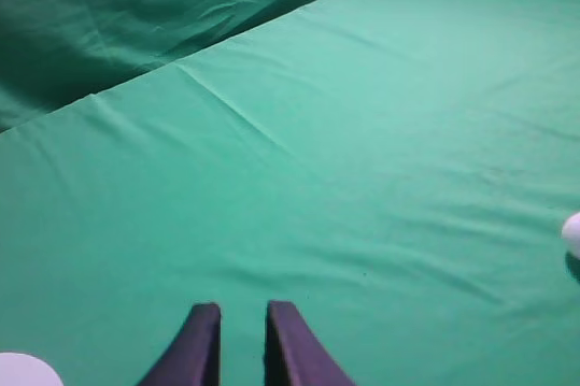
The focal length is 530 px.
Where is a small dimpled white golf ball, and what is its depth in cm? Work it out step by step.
Location: (571, 227)
Opposite edges: (570, 217), (570, 253)
Apparent size = 253 - 217 = 36 px
Real size ≈ 2.8 cm
Distance from the camera = focal length · real size / apparent size = 530 · 2.8 / 36 = 41.2 cm
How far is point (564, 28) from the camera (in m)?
0.68
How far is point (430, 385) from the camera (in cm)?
36.9
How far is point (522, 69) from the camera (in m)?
0.63
